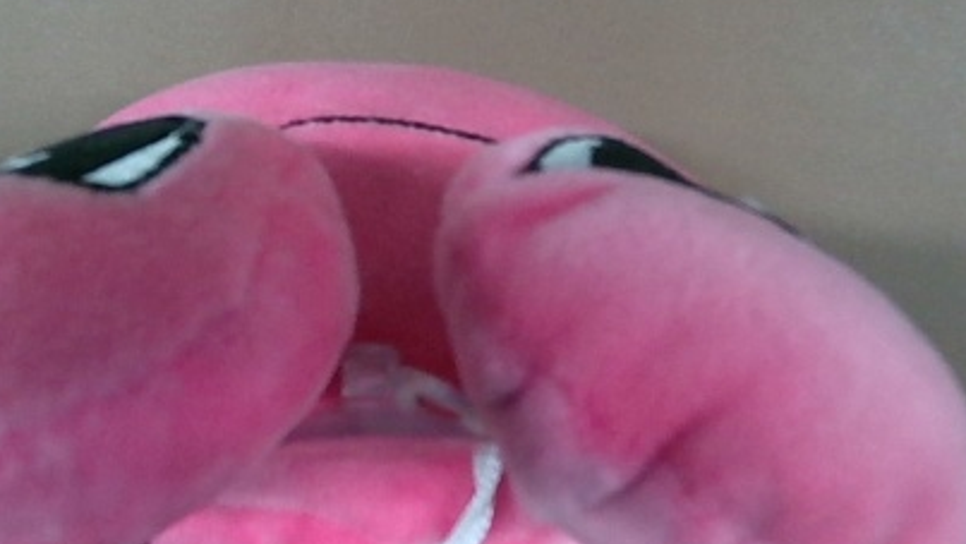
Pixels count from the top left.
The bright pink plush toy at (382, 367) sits 5 cm from the gripper's fingertips.
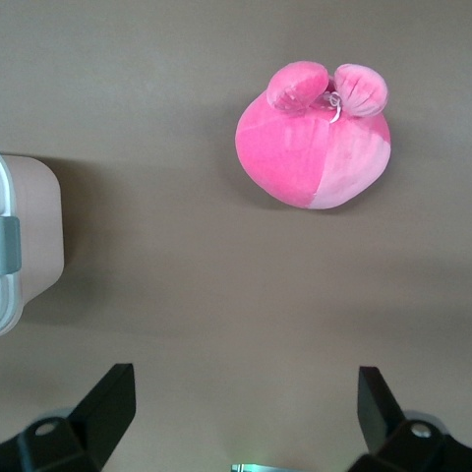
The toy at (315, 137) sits 28 cm from the gripper's fingertips.
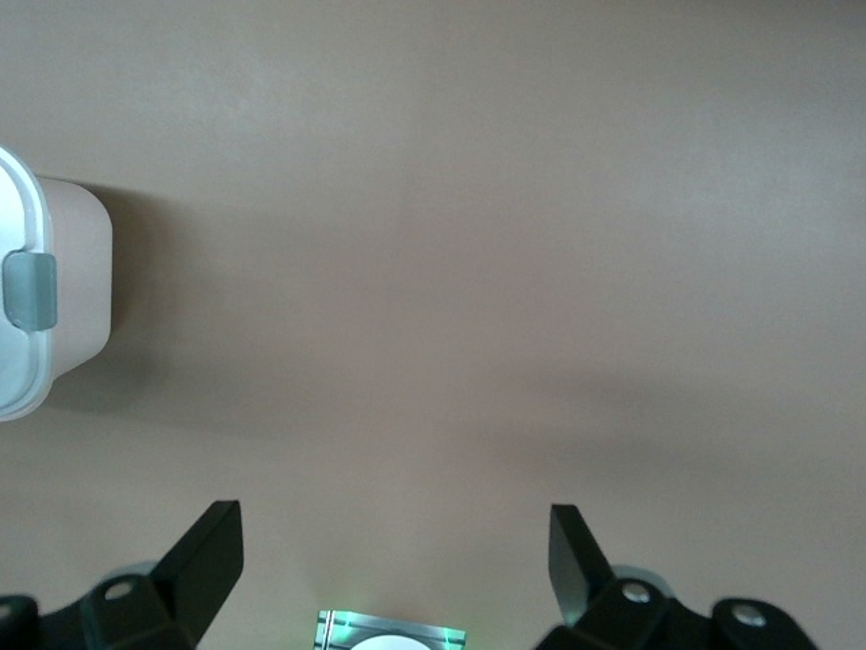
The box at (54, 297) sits 42 cm from the gripper's fingertips.
